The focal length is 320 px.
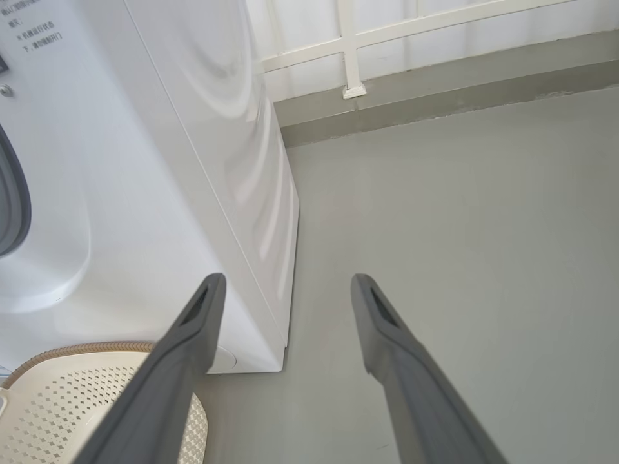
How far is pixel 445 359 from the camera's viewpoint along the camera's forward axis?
450 millimetres

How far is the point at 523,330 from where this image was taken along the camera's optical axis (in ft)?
1.518

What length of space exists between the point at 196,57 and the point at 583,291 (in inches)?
23.78

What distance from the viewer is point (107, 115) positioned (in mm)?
205

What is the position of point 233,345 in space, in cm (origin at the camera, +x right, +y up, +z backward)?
(-10.0, -15.0, -39.8)

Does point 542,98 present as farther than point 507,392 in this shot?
Yes

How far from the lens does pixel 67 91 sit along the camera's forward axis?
19.4cm

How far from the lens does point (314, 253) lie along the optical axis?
0.666 metres

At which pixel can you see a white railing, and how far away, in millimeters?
[349,45], 1030 millimeters

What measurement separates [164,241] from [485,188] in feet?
2.219

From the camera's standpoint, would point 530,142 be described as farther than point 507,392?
Yes

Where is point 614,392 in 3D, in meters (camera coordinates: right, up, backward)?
(0.366, -0.191, -0.381)

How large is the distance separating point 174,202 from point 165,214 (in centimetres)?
1.7

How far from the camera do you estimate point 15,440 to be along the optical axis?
1.202 ft

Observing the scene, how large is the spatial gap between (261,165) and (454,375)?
408 mm

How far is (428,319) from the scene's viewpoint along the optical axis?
50.3cm

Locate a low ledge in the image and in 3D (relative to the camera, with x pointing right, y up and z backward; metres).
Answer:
(447, 83), at (0.408, 0.443, -1.020)

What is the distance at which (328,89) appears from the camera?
1.190 meters

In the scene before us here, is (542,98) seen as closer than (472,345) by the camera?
No
